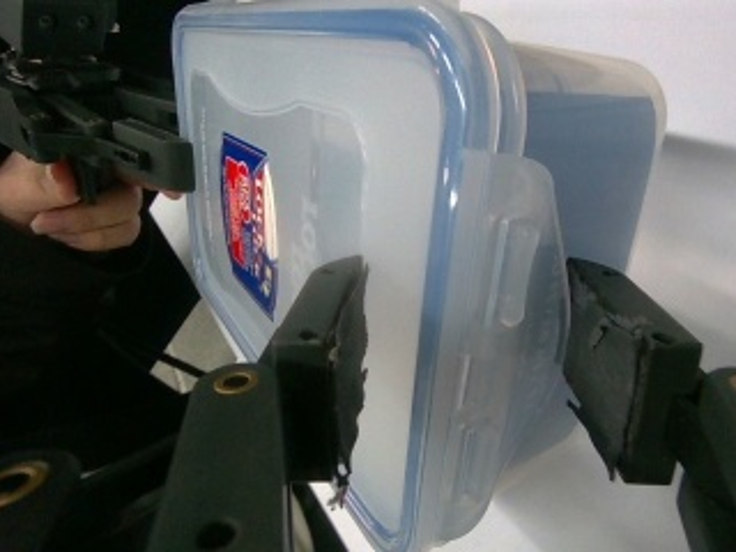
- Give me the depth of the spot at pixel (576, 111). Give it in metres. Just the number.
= 0.093
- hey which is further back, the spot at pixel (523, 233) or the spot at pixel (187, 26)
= spot at pixel (187, 26)
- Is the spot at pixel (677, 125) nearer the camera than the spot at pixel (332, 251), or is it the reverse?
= spot at pixel (332, 251)
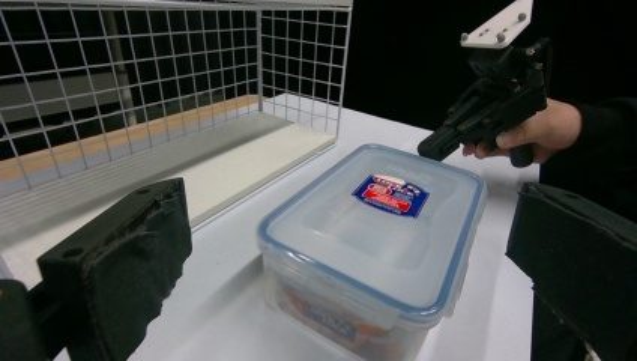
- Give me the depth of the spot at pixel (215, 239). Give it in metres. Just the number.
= 0.297
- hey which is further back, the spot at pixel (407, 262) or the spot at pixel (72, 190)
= spot at pixel (72, 190)
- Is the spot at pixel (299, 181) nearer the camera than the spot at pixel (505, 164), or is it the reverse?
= spot at pixel (299, 181)
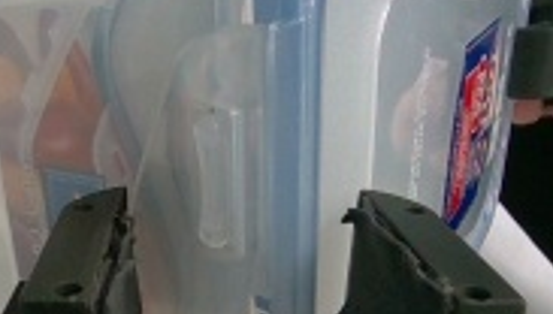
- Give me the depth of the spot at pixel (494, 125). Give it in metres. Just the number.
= 0.240
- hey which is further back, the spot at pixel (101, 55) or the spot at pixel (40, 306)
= spot at pixel (101, 55)
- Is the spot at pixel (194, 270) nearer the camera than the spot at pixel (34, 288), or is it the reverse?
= spot at pixel (34, 288)
